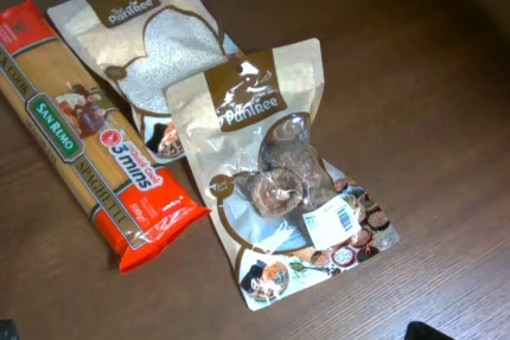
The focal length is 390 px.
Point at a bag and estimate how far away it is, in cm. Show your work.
Pixel: (301, 223)
Opposite edges: (237, 62), (325, 279)
Size in the image = √((325 - 237)² + (279 - 62)²) = 234 px
Real size ≈ 22.4 cm
Depth = focal length × real size / size in the image = 390 × 22.4 / 234 = 37.3 cm
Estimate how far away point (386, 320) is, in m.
0.36
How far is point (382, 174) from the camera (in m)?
0.40
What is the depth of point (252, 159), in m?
0.36
